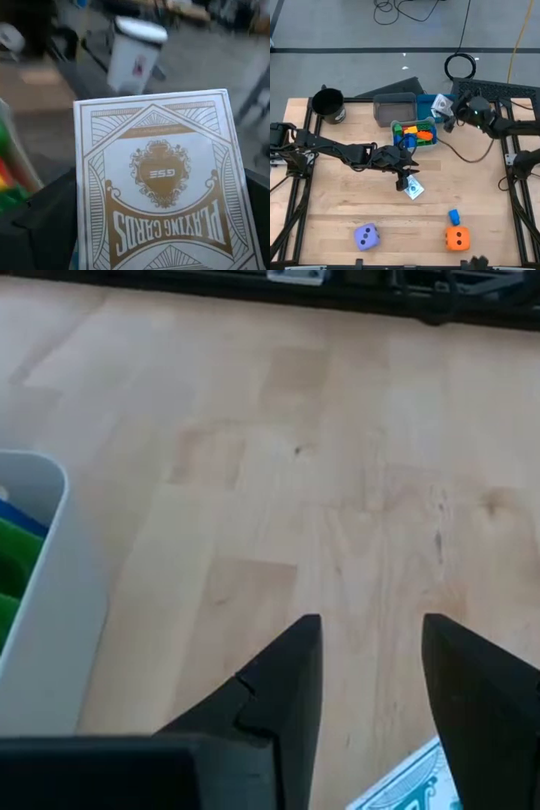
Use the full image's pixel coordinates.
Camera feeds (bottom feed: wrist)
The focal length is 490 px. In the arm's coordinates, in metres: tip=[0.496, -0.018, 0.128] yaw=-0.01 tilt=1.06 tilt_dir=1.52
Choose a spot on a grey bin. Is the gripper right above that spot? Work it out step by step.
Grey bin: at (50, 571)
Where the gripper would land: (327, 781)
Offset right in the picture ≈ -0.104 m
Offset up in the picture ≈ 0.049 m
Picture right, in the arm's axes = (cos(yaw), sin(yaw)) = (cos(-0.01), sin(-0.01)) = (1.000, -0.010)
Picture up, in the arm's axes = (-sin(yaw), cos(yaw)) = (0.010, 1.000)
Move = offset right × picture right + offset up × picture up = -0.104 × (1.000, -0.010) + 0.049 × (0.010, 1.000) = (-0.104, 0.050) m
Target = tip + move = (0.496, -0.018) + (-0.104, 0.050) = (0.392, 0.032) m
Length of the move = √((-0.104)² + 0.050²) = 0.115 m
Lined up (within 0.02 m)? 0.115 ≥ 0.02, so no
